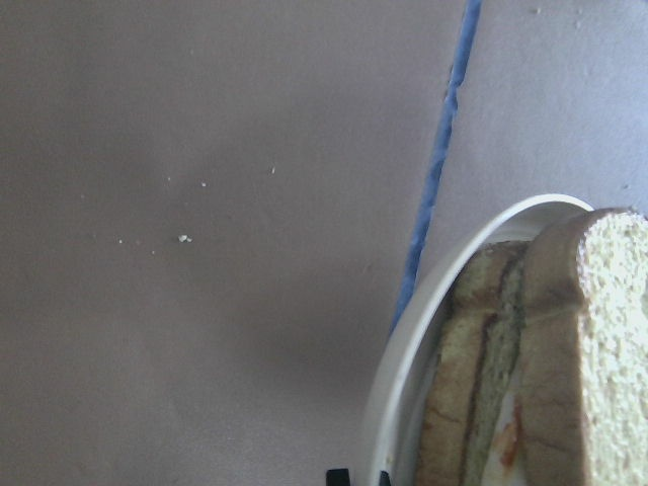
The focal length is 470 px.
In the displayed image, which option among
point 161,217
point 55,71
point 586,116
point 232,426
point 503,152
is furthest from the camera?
point 586,116

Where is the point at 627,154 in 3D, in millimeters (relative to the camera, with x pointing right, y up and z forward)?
(218, 66, 338)

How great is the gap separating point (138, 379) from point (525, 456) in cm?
16.1

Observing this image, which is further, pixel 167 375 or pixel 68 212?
pixel 167 375

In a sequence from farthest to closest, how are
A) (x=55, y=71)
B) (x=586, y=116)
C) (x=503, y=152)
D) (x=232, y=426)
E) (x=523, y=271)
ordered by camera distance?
1. (x=586, y=116)
2. (x=503, y=152)
3. (x=232, y=426)
4. (x=55, y=71)
5. (x=523, y=271)

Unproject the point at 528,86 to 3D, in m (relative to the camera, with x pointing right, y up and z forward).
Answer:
(0.123, 0.096, 0.285)

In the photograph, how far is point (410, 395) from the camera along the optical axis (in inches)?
6.39

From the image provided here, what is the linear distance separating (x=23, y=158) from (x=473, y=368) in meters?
0.179

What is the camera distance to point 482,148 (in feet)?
0.908

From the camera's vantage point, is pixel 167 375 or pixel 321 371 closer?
pixel 167 375

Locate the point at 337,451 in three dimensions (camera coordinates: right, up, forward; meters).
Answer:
(0.007, -0.117, 0.268)

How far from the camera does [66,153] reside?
0.184 m

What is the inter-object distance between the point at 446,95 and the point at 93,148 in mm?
180

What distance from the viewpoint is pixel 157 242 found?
205 mm

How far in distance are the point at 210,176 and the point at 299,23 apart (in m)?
0.081

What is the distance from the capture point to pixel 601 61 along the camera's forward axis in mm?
310

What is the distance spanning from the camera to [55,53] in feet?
0.580

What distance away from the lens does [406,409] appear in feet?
0.528

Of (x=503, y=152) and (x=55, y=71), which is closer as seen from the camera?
(x=55, y=71)

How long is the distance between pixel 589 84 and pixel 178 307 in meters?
0.291

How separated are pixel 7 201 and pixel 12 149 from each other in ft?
0.066

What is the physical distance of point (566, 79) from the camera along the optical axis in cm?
29.8

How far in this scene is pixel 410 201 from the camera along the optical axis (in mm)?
261
